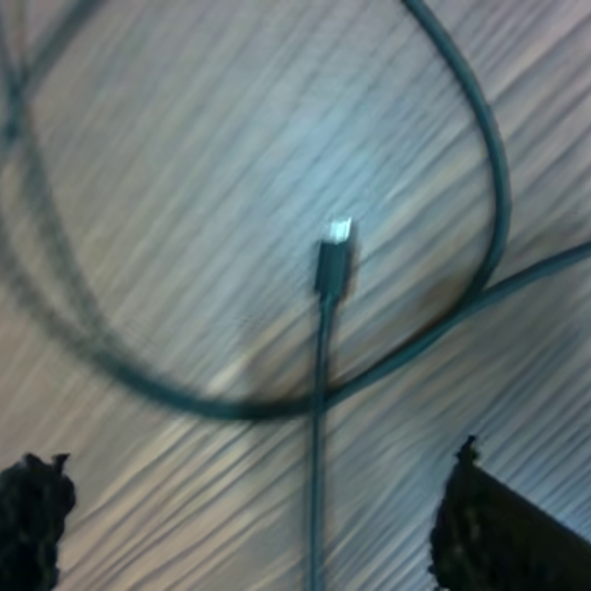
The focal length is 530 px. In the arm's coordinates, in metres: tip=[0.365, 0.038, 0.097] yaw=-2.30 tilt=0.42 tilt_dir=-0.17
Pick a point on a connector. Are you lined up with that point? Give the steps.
Connector: at (337, 245)
Where the gripper would land: (324, 365)
Gap right in the picture ≈ 0.005 m
Gap up in the picture ≈ 0.044 m
Picture right, in the arm's axes = (cos(yaw), sin(yaw)) = (cos(-2.30), sin(-2.30)) = (-0.666, -0.746)
Picture up, in the arm's axes = (-sin(yaw), cos(yaw)) = (0.746, -0.666)
Move = gap right × picture right + gap up × picture up = 0.005 × (-0.666, -0.746) + 0.044 × (0.746, -0.666) = (0.029, -0.033) m
Target = tip + move = (0.365, 0.038) + (0.029, -0.033) = (0.394, 0.005) m
Length of the move = √(0.029² + (-0.033)²) = 0.044 m
Lined up (within 0.02 m)? 0.044 ≥ 0.02, so no
